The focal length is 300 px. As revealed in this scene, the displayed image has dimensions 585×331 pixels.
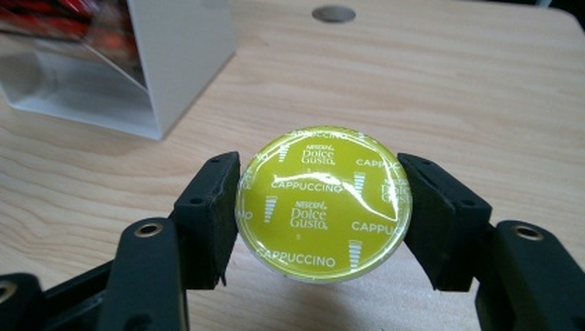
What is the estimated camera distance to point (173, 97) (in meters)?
0.21

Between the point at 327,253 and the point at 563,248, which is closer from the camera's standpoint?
the point at 563,248

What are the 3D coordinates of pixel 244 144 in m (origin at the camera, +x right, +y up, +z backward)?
(-0.031, 0.015, -0.203)

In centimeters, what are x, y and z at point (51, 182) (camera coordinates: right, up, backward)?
(-14.8, -1.0, -18.3)

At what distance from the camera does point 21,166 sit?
0.19 meters

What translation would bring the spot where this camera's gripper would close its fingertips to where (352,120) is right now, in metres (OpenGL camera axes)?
(0.036, 0.041, -0.106)

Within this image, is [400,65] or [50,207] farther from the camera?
[400,65]

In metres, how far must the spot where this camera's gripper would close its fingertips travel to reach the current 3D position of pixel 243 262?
0.06

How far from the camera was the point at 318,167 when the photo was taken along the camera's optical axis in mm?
93

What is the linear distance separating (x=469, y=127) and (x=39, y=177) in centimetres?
29.0

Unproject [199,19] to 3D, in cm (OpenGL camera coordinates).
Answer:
(-6.7, 10.7, -21.8)

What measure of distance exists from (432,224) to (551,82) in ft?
0.86

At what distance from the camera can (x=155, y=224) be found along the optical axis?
71 millimetres

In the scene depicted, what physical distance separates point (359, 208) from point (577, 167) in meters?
0.19

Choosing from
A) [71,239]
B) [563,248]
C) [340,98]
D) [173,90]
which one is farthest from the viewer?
[340,98]

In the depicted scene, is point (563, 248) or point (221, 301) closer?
point (563, 248)

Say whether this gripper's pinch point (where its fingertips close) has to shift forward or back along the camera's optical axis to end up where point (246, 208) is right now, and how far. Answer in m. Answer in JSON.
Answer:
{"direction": "back", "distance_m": 0.019}

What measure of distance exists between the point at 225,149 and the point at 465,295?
15.6 centimetres

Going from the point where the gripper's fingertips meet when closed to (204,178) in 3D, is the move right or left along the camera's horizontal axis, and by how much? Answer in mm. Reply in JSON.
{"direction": "left", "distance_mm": 34}

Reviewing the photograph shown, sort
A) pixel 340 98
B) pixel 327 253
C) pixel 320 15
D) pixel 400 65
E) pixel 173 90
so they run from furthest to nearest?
pixel 320 15
pixel 400 65
pixel 340 98
pixel 173 90
pixel 327 253

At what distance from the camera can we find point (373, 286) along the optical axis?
140 mm

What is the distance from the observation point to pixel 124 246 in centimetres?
6.4

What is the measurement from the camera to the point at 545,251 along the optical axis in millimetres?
62

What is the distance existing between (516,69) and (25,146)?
15.49 inches

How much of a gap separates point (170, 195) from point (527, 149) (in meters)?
0.23

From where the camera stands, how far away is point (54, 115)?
0.23 meters

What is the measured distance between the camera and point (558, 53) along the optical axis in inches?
11.10
